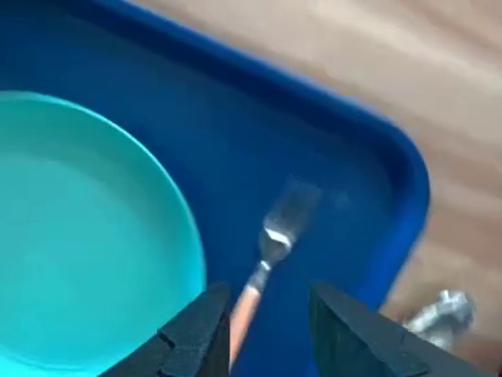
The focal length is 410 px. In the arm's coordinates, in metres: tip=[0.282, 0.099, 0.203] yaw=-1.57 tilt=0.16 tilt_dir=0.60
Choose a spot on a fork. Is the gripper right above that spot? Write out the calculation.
Fork: pixel (266, 255)
Spot straight below the gripper: (274, 190)
Offset right in the image ≈ -0.004 m
Offset up in the image ≈ -0.051 m
Image right, in the arm's axes = (cos(yaw), sin(yaw)) = (cos(-1.57), sin(-1.57)) = (0.001, -1.000)
Image up, in the arm's axes = (-sin(yaw), cos(yaw)) = (1.000, 0.001)
Move = offset right · image right + offset up · image up = -0.004 · (0.001, -1.000) + (-0.051) · (1.000, 0.001) = (-0.051, 0.004) m
New position = tip + move = (0.282, 0.099) + (-0.051, 0.004) = (0.231, 0.103) m
Distance to move = √((-0.051)² + 0.004²) = 0.051 m
Lined up (within 0.02 m)? 0.051 ≥ 0.02, so no
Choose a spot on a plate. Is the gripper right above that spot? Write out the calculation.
Plate: pixel (26, 233)
Spot straight below the gripper: (274, 190)
Offset right in the image ≈ -0.197 m
Offset up in the image ≈ -0.034 m
Image right, in the arm's axes = (cos(yaw), sin(yaw)) = (cos(-1.57), sin(-1.57)) = (0.001, -1.000)
Image up, in the arm's axes = (-sin(yaw), cos(yaw)) = (1.000, 0.001)
Move = offset right · image right + offset up · image up = -0.197 · (0.001, -1.000) + (-0.034) · (1.000, 0.001) = (-0.034, 0.197) m
New position = tip + move = (0.282, 0.099) + (-0.034, 0.197) = (0.248, 0.296) m
Distance to move = √((-0.034)² + 0.197²) = 0.200 m
Lined up (within 0.02 m)? 0.200 ≥ 0.02, so no
